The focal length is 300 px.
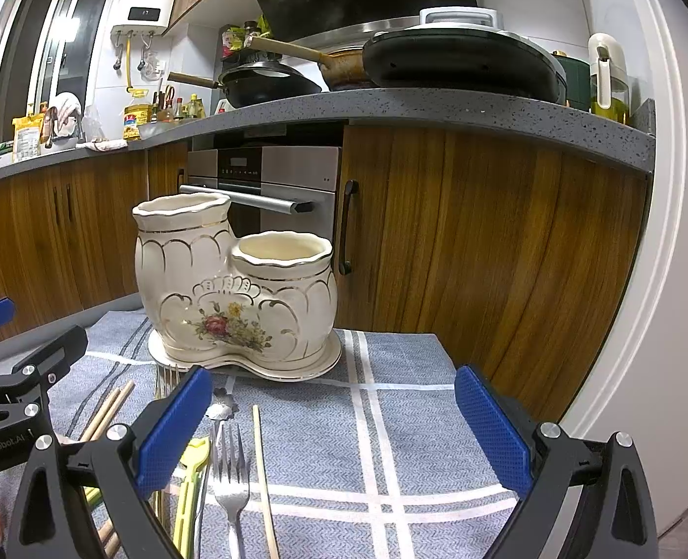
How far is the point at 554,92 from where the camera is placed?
268mm

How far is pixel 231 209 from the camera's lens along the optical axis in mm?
681

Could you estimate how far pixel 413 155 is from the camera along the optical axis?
0.378m

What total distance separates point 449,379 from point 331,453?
143 mm

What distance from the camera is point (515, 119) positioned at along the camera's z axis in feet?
0.848

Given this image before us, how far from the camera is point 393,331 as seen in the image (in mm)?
477

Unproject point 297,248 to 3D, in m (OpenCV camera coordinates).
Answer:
(-0.041, -0.028, 0.264)

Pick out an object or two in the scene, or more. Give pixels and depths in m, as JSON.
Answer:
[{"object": "spoon bowl", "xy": [221, 407], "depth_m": 0.216}, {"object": "silver fork", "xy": [231, 474], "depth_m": 0.163}, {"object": "single pale chopstick", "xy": [265, 492], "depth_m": 0.153}, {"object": "cream ceramic utensil holder", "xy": [233, 285], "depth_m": 0.214}]

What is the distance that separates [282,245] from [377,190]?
219 mm

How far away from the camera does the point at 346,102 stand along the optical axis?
15.11 inches

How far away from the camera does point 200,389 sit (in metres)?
0.097

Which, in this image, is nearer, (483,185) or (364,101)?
(483,185)

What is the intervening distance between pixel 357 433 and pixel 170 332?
169 mm

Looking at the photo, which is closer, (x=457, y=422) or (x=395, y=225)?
(x=457, y=422)

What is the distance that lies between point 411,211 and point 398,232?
0.039 meters

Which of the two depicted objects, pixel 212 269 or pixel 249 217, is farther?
pixel 249 217

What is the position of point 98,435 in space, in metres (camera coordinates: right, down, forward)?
(-0.192, 0.123, 0.154)

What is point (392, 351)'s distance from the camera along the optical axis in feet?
1.025
